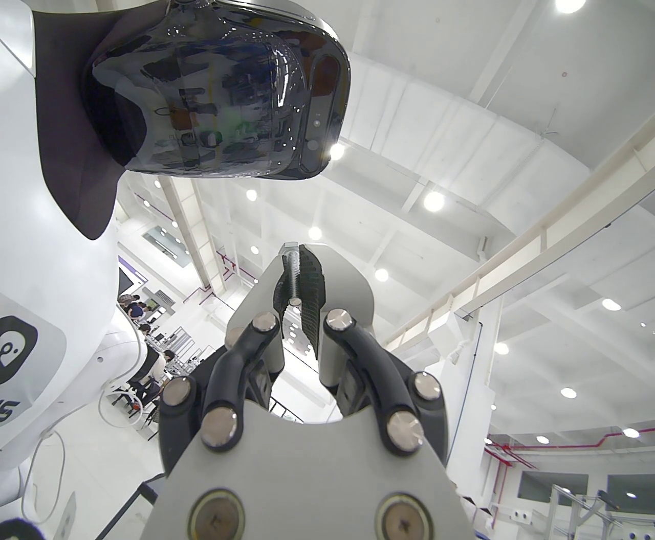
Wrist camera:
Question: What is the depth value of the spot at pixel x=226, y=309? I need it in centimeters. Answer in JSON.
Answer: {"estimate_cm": 734.9}

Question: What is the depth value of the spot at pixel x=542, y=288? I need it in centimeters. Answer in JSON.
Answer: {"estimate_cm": 287.4}

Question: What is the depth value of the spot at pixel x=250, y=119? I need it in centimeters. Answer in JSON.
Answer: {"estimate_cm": 21.9}

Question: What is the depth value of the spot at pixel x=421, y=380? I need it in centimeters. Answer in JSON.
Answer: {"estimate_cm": 7.0}

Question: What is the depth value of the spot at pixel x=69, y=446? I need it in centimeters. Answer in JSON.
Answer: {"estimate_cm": 199.1}

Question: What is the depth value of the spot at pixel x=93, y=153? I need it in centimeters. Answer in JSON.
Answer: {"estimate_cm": 17.7}

